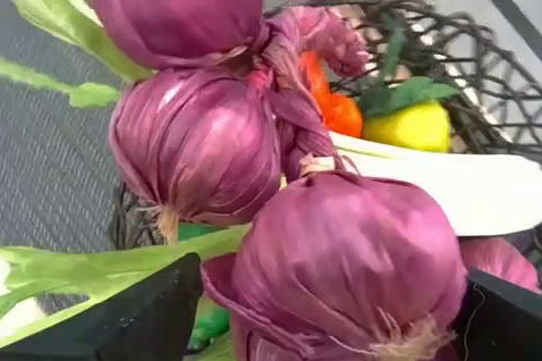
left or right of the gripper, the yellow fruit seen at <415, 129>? right
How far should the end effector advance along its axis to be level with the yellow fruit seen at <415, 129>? 16.3 cm
